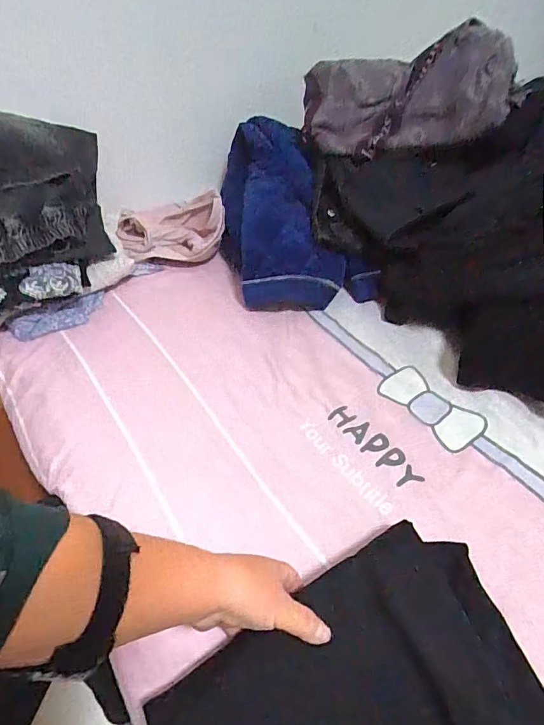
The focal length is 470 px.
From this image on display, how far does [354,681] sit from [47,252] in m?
0.666

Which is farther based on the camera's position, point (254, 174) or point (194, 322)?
point (254, 174)

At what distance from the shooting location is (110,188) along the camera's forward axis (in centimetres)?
108.2

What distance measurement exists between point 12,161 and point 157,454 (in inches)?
22.32

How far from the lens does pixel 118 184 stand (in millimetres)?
1068

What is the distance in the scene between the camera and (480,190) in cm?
68.3

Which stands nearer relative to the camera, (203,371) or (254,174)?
(203,371)

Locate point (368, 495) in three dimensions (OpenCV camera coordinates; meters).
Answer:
(0.107, 0.148, 0.519)

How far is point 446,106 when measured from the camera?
2.316 ft

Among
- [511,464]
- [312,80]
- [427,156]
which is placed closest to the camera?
[511,464]

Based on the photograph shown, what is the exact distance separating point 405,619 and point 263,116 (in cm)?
91.2

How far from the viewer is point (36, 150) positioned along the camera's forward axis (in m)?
0.764

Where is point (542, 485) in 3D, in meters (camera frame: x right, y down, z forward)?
(0.301, 0.137, 0.518)

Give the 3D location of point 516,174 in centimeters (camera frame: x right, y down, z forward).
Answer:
(34.0, -26.1, 64.8)

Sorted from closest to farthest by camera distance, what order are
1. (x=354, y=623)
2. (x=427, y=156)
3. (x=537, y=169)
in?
(x=354, y=623), (x=537, y=169), (x=427, y=156)

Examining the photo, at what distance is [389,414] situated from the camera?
602 millimetres

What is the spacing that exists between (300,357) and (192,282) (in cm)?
27.7

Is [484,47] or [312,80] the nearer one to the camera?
[484,47]

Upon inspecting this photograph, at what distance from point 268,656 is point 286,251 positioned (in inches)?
22.97

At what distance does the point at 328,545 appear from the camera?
0.484 metres

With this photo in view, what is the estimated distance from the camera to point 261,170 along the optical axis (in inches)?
35.23

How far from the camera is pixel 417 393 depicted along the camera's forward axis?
2.068 feet

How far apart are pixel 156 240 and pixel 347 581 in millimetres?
700
